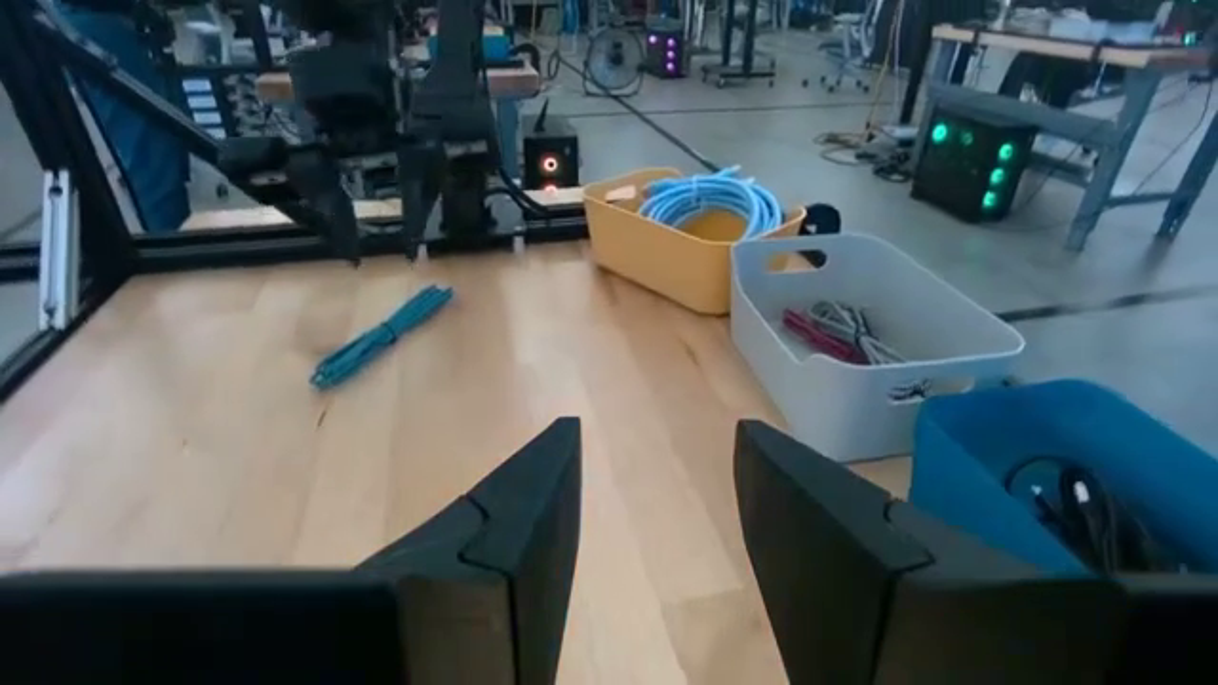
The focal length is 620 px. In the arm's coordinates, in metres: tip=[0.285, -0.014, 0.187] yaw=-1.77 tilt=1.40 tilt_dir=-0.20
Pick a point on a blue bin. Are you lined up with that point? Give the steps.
Blue bin: pixel (1068, 419)
Going straight down, the gripper lands: below the picture
Error right in the picture ≈ 0.273 m
Error up in the picture ≈ 0.216 m
Picture right, in the arm's axes = (cos(yaw), sin(yaw)) = (cos(-1.77), sin(-1.77)) = (-0.198, -0.980)
Picture up, in the arm's axes = (-sin(yaw), cos(yaw)) = (0.980, -0.198)
Move = error right × picture right + error up × picture up = 0.273 × (-0.198, -0.980) + 0.216 × (0.980, -0.198) = (0.158, -0.310) m
Goal = tip + move = (0.285, -0.014) + (0.158, -0.310) = (0.443, -0.324) m
Length of the move = √(0.158² + (-0.310)²) = 0.348 m
Lined up (within 0.02 m)? 0.348 ≥ 0.02, so no
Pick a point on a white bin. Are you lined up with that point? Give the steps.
White bin: pixel (958, 343)
Going straight down, the gripper lands: below the picture
Error right in the picture ≈ 0.236 m
Error up in the picture ≈ 0.287 m
Picture right, in the arm's axes = (cos(yaw), sin(yaw)) = (cos(-1.77), sin(-1.77)) = (-0.198, -0.980)
Picture up, in the arm's axes = (-sin(yaw), cos(yaw)) = (0.980, -0.198)
Move = error right × picture right + error up × picture up = 0.236 × (-0.198, -0.980) + 0.287 × (0.980, -0.198) = (0.235, -0.288) m
Goal = tip + move = (0.285, -0.014) + (0.235, -0.288) = (0.520, -0.302) m
Length of the move = √(0.235² + (-0.288)²) = 0.372 m
Lined up (within 0.02 m)? 0.372 ≥ 0.02, so no
